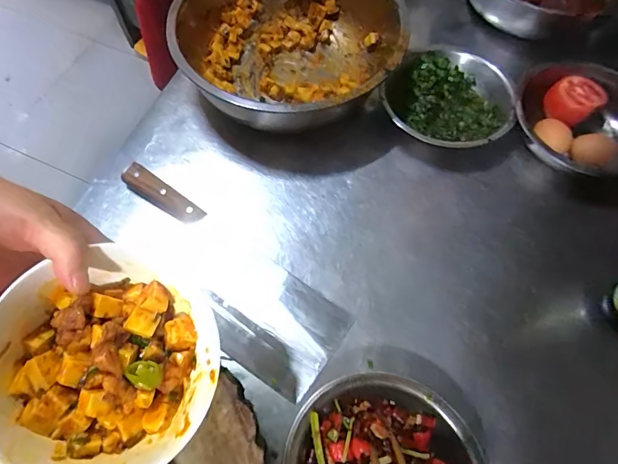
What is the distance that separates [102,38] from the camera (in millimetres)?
1595

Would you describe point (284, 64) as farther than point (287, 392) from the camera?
Yes

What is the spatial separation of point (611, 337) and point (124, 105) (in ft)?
5.757

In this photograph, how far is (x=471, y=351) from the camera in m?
0.478

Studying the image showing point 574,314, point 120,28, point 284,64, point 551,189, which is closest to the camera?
point 574,314

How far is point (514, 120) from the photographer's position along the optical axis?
0.546m

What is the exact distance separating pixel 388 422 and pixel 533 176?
0.360 metres

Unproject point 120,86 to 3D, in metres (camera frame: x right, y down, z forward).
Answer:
(-0.801, -0.619, 1.652)

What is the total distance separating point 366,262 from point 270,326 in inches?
5.35

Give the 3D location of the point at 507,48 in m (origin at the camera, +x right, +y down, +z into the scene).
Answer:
(0.303, -0.287, 0.674)

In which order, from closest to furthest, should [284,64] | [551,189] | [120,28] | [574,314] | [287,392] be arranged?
[287,392], [574,314], [551,189], [284,64], [120,28]

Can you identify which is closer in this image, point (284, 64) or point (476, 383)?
point (476, 383)

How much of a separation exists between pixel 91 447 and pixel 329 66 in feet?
1.850

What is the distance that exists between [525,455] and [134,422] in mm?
372

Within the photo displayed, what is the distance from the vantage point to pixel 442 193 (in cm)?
55.3

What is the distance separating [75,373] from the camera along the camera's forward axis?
24.8 cm

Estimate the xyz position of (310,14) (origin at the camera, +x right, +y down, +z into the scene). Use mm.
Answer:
(0, -340, 637)

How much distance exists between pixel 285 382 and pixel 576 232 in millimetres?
392

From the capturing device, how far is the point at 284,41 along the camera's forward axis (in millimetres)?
630

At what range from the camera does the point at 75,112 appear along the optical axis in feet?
5.689

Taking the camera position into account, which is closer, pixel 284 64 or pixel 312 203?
pixel 312 203

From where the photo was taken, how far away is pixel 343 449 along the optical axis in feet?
1.340

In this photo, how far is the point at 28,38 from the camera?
1668mm
